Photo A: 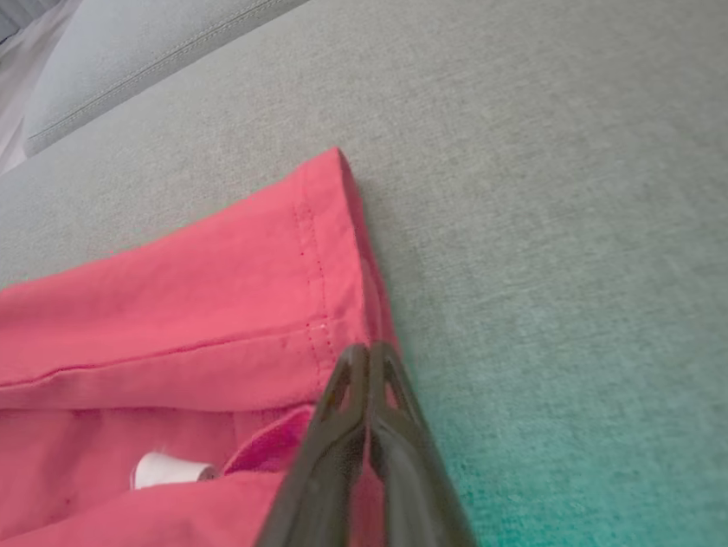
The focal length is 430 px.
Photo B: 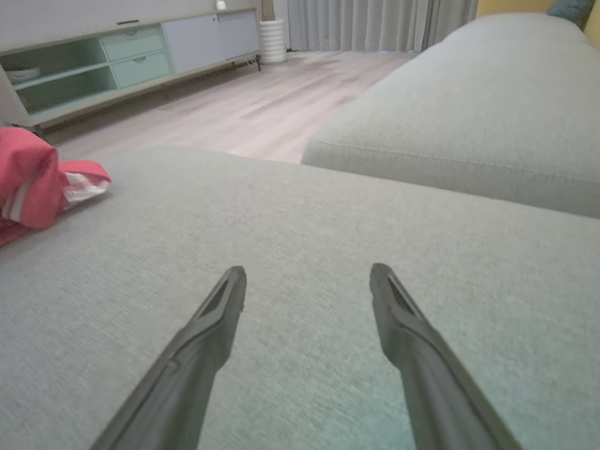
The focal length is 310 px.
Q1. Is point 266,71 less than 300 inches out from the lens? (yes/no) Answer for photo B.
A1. yes

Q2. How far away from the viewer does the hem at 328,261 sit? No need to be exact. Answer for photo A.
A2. The depth is 5 inches.

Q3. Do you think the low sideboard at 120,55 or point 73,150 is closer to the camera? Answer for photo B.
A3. Point 73,150, it seems.

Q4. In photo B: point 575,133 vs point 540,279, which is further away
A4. It's point 575,133.

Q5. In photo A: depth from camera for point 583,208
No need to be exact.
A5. I'd say 5 inches.

